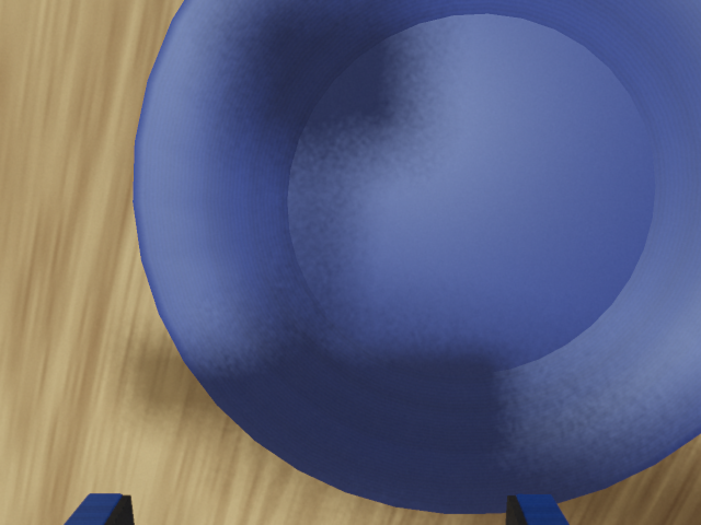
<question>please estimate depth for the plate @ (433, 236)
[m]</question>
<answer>Around 0.195m</answer>
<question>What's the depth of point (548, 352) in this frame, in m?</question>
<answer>Around 0.205m</answer>
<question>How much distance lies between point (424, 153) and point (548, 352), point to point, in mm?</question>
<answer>Around 83mm</answer>
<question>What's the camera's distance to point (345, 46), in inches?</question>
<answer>Around 7.0in</answer>
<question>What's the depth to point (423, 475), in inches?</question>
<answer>Around 8.0in</answer>
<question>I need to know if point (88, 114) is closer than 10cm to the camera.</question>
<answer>Nope</answer>
